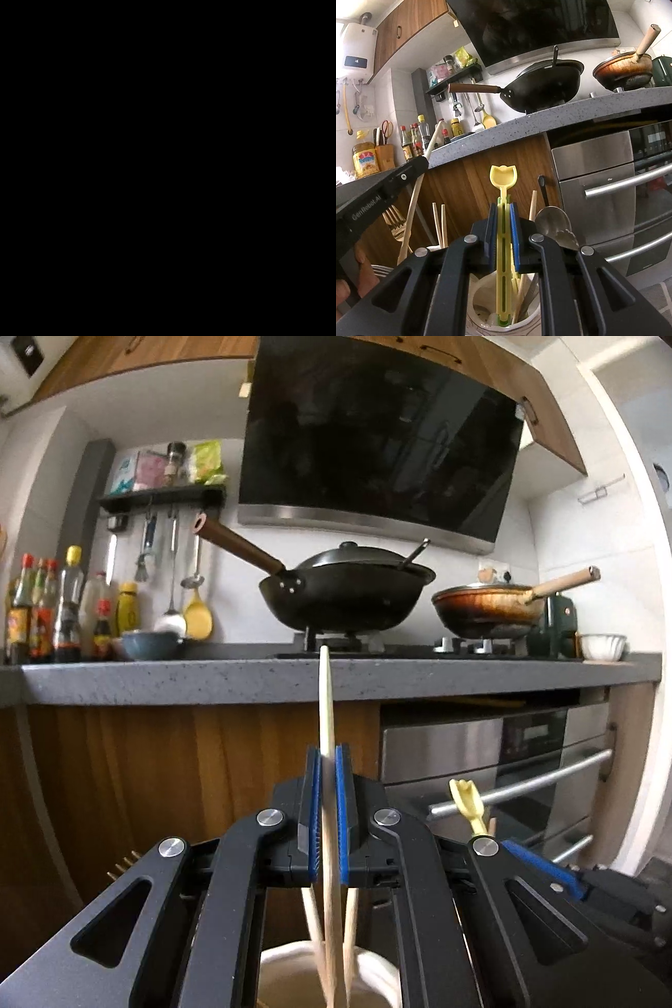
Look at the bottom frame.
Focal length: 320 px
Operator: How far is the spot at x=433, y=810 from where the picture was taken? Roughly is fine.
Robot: 36 centimeters.
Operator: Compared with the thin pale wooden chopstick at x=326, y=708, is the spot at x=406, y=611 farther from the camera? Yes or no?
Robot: Yes.
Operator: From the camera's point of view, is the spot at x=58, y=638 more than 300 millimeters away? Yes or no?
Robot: Yes.
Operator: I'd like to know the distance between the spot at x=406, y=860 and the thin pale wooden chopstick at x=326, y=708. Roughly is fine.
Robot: 9 centimeters.
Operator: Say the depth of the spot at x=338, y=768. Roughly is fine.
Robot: 11 centimeters.
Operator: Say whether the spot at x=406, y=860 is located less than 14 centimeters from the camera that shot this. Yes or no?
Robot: Yes.
